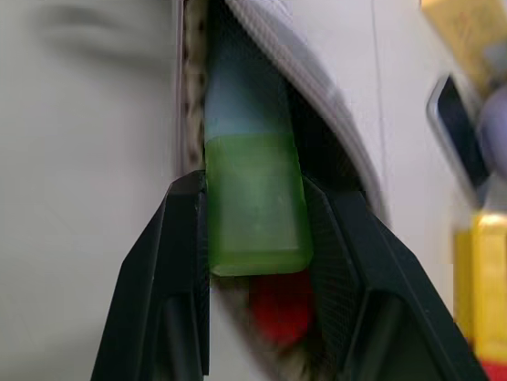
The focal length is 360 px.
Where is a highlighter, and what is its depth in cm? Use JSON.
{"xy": [255, 189], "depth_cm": 8.9}
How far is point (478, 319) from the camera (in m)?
0.30
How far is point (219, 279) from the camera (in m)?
0.10
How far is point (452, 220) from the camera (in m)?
0.36
